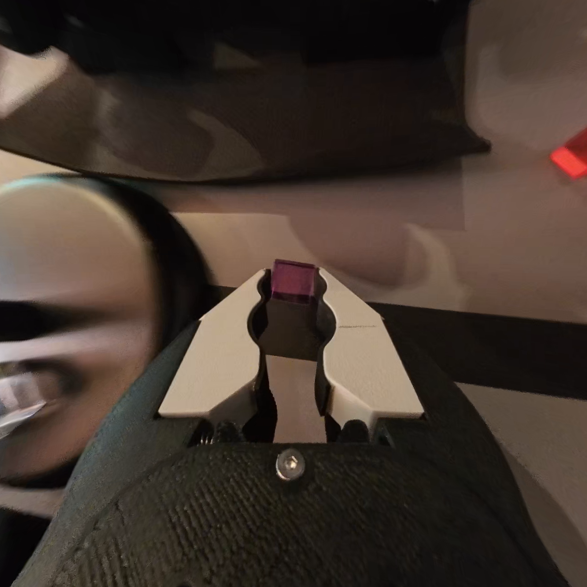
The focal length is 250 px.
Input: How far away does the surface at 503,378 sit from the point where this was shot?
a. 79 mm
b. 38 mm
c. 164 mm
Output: c
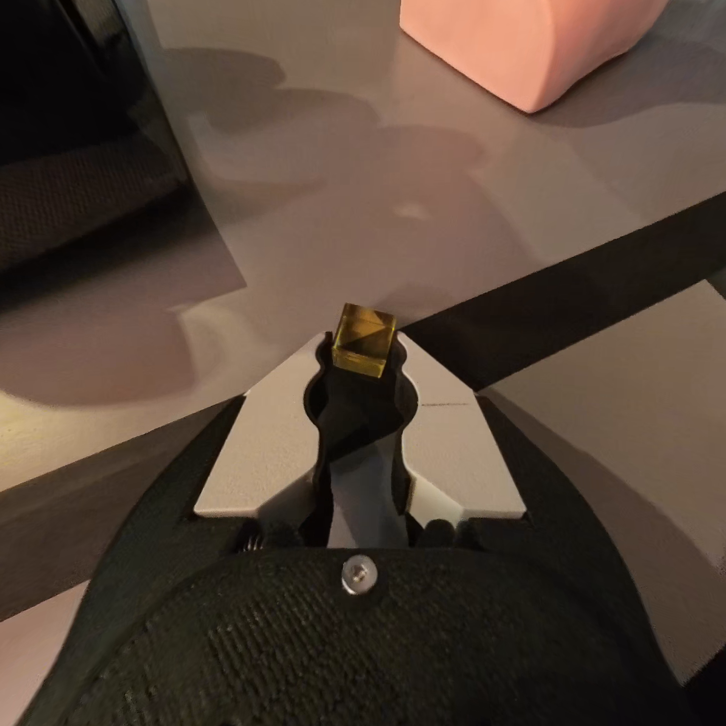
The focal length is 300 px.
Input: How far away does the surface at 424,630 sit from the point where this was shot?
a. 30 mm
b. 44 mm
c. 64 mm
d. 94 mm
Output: b
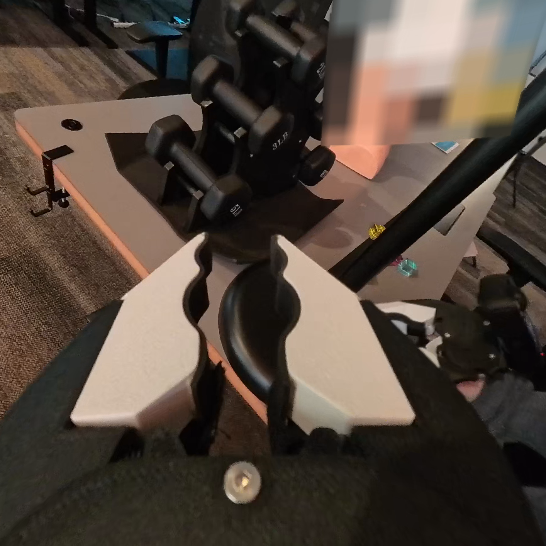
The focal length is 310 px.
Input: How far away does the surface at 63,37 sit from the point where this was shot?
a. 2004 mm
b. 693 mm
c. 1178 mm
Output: a
